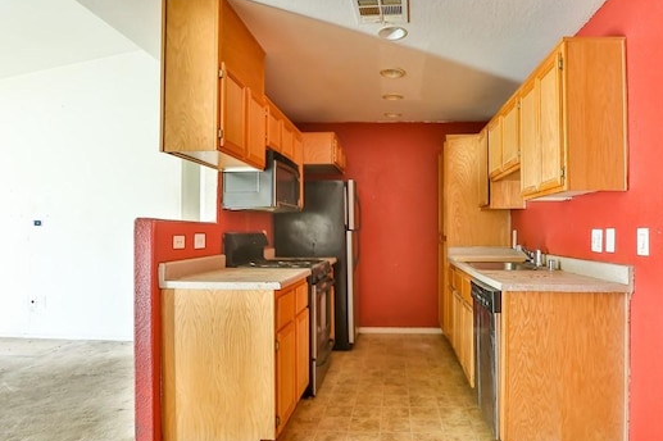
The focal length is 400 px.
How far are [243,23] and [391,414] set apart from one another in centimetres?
257

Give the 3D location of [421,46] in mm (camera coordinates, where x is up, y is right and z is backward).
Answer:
(1184, 623, -2771)

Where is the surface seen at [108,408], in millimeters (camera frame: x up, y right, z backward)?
(-1233, -1448, -2674)

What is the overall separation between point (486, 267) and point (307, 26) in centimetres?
205

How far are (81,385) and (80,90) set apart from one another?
10.2 feet

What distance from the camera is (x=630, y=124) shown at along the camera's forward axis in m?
1.87

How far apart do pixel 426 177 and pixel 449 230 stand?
0.90m

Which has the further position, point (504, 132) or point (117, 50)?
point (117, 50)

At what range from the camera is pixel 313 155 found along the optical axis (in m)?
4.06

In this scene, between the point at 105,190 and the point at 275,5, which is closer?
the point at 275,5

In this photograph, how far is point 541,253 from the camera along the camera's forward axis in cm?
290

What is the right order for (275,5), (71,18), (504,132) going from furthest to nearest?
(71,18) → (504,132) → (275,5)

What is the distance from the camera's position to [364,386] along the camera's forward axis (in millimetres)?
2945

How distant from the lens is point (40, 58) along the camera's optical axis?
4305 millimetres

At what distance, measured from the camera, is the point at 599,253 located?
2.11 m

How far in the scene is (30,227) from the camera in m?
4.58

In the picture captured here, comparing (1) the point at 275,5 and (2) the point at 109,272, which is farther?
(2) the point at 109,272

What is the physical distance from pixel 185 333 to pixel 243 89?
4.72 feet

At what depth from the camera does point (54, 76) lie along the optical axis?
460 cm

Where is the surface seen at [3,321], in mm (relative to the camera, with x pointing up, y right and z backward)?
(-1111, -3563, -4595)

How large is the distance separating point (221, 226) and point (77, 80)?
116 inches

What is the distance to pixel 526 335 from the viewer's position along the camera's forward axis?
6.18ft

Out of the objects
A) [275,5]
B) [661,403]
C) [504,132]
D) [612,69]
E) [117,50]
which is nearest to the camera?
[661,403]
